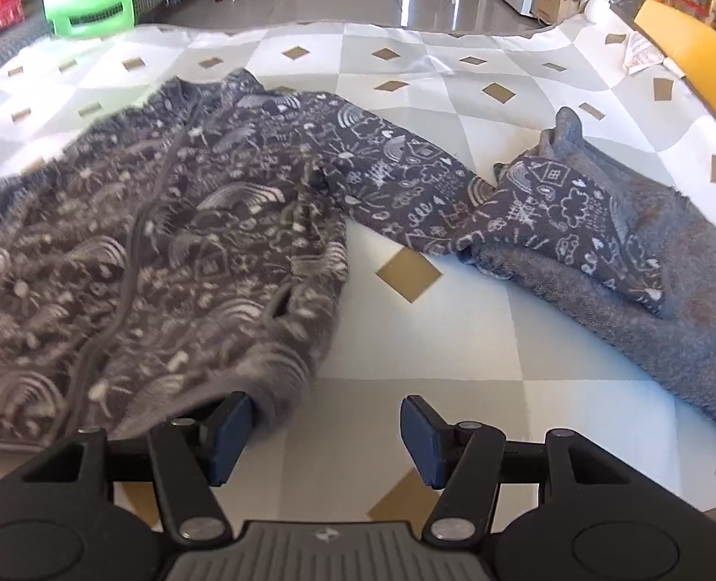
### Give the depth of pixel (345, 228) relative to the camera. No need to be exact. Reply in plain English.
Pixel (345, 228) sits about 38 centimeters away.

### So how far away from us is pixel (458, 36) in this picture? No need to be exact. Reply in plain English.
About 84 centimeters from the camera.

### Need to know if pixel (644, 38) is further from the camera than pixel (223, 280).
yes

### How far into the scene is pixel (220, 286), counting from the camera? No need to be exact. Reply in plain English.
About 32 centimeters.

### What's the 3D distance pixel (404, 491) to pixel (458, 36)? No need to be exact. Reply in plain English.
roughly 94 centimeters

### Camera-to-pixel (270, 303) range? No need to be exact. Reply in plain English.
I'd say 30 centimeters.

